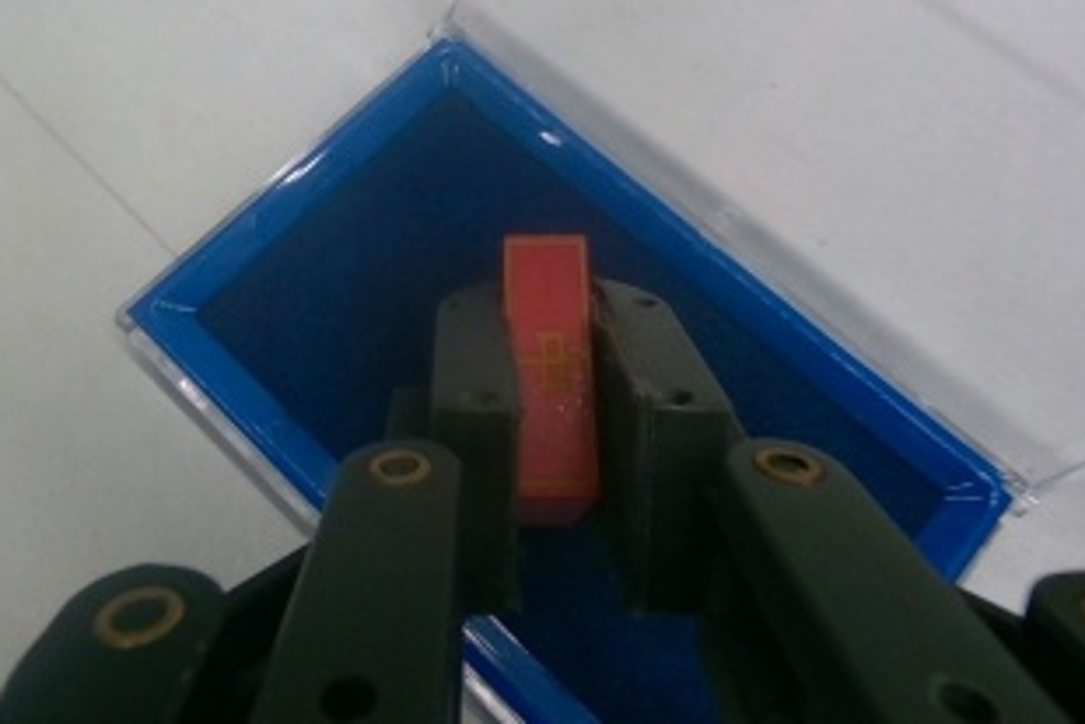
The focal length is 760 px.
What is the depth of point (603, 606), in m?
0.12
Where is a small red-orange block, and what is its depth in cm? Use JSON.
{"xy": [547, 362], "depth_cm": 9.4}
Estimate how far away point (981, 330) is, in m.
0.15
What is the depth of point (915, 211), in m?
0.16
